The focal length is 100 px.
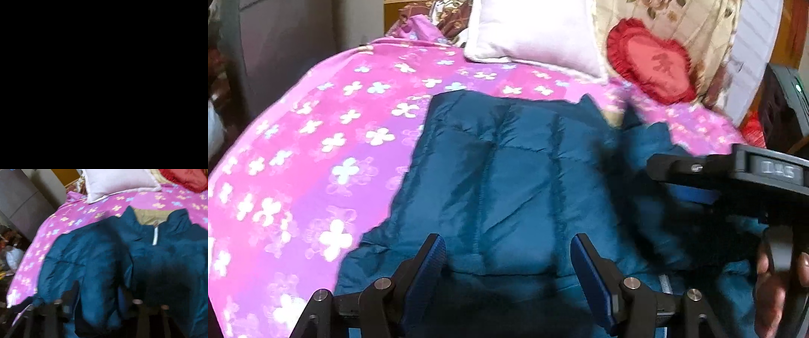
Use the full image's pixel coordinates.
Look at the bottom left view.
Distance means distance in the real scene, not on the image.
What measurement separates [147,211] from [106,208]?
19.1 cm

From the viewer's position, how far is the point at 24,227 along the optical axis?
82.3cm

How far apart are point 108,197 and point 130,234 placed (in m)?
0.345

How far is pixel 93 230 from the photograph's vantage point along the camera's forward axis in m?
0.232

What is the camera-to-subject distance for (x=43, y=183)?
0.999 metres

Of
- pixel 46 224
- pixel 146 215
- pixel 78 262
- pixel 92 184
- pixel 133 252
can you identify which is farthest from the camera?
pixel 46 224

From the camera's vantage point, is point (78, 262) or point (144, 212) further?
point (144, 212)

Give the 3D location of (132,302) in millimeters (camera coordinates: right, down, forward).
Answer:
(25, 41, 72)

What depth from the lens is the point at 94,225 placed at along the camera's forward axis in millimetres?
265

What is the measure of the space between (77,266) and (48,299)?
0.392ft

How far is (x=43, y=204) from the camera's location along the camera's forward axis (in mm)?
955

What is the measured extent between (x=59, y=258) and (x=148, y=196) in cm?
40.4

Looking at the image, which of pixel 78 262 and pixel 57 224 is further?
pixel 57 224

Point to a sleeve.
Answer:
(97, 300)

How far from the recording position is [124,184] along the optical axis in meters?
0.393

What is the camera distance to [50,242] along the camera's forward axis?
16.06 inches

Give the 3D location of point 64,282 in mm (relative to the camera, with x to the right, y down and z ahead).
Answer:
(-78, 57, 177)

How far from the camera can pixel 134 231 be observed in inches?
8.06
